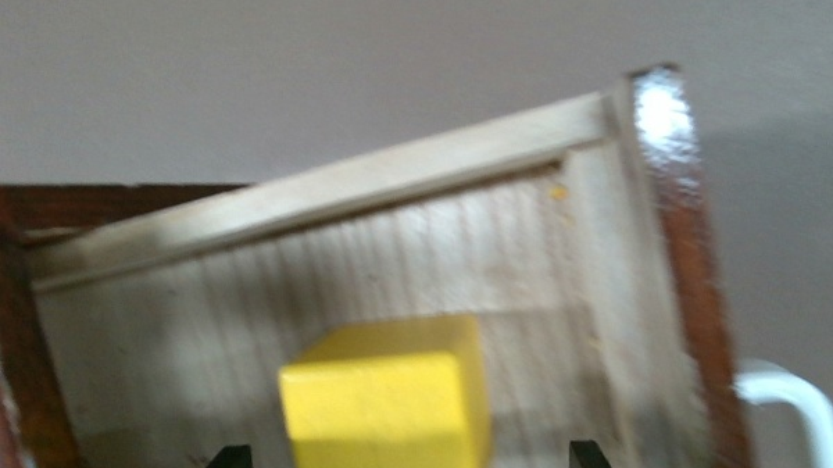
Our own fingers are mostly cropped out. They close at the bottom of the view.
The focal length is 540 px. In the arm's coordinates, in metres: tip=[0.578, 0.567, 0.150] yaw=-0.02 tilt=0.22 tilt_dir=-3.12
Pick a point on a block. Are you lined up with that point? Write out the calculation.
Block: at (390, 422)
Spot straight below the gripper: (412, 453)
Error right in the image ≈ 0.003 m
Error up in the image ≈ 0.022 m
Image right, in the arm's axes = (cos(yaw), sin(yaw)) = (cos(-0.02), sin(-0.02)) = (1.000, -0.020)
Image up, in the arm's axes = (-sin(yaw), cos(yaw)) = (0.020, 1.000)
Move = error right * image right + error up * image up = 0.003 * (1.000, -0.020) + 0.022 * (0.020, 1.000) = (0.003, 0.022) m
Goal = tip + move = (0.578, 0.567) + (0.003, 0.022) = (0.581, 0.589) m
Distance to move = sqrt(0.003^2 + 0.022^2) = 0.022 m
Lined up (within 0.02 m)? 0.022 >= 0.02, so no
